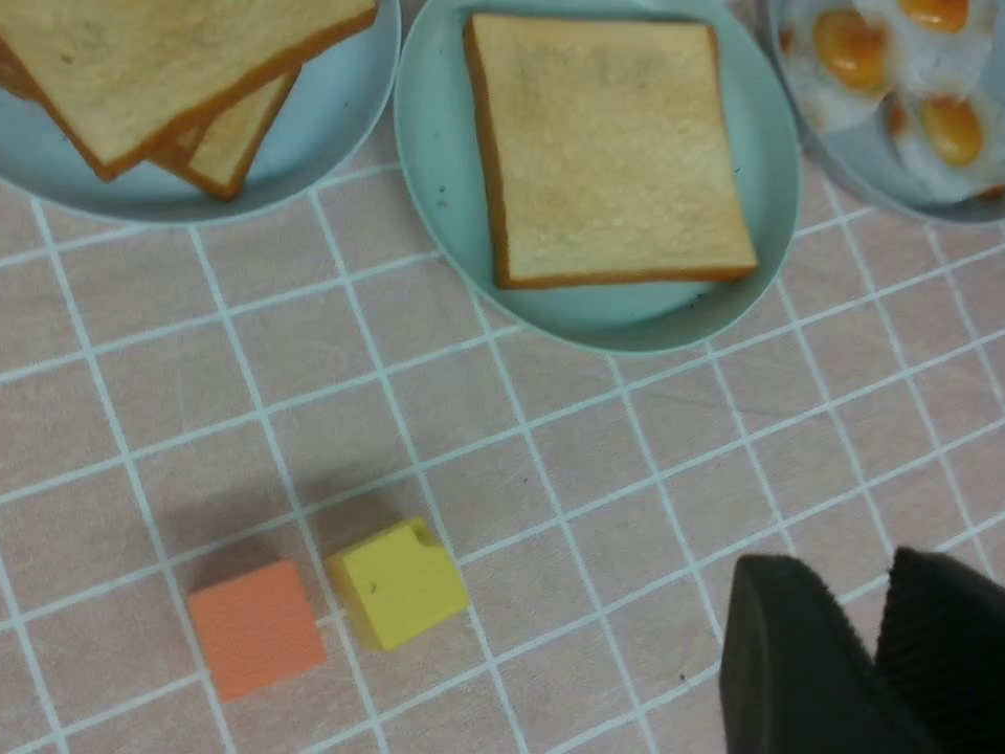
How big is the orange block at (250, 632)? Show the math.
Actual size ≈ 3.7 cm
Opposite edges: (202, 650), (312, 610)
Apparent size = √((312 - 202)² + (650 - 610)²) = 117 px
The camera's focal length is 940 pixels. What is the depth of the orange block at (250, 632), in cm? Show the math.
Distance = focal length · actual size / apparent size = 940 · 3.7 / 117 = 29.7 cm
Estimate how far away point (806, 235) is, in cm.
49.6
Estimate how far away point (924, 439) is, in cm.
49.4
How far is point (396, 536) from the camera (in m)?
0.339
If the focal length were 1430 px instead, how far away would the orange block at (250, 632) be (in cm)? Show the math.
Distance = focal length · actual size / apparent size = 1430 · 3.7 / 117 = 45.2 cm
